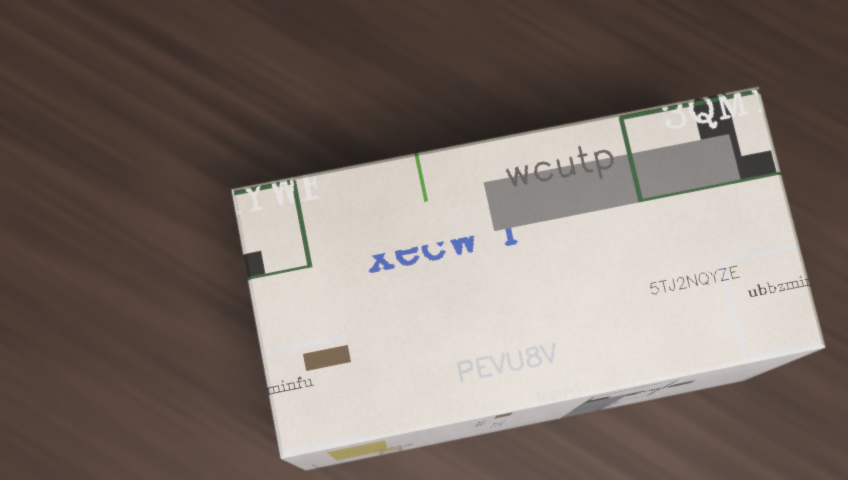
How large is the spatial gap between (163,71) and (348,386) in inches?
5.30

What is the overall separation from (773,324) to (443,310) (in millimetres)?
71

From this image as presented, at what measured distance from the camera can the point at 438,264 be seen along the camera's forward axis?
0.311 meters

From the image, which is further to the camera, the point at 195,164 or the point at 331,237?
the point at 195,164

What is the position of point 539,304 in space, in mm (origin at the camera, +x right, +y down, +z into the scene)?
(25, 14, 309)

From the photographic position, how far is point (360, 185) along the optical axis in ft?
1.029

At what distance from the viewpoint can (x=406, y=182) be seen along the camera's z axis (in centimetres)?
31.4

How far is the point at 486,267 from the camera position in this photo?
311 millimetres

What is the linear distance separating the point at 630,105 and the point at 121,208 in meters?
0.144

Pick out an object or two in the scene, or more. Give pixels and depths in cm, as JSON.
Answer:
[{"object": "box", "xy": [524, 278], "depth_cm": 31.0}]

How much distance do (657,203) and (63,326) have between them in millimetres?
168

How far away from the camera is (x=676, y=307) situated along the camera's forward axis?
30.9 cm

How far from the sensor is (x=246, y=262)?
0.311m

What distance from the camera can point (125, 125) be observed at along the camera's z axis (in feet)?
1.300

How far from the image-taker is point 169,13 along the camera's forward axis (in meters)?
0.402

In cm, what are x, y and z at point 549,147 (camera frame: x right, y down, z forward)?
(2.8, -2.0, 31.6)

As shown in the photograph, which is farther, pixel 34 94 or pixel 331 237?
pixel 34 94
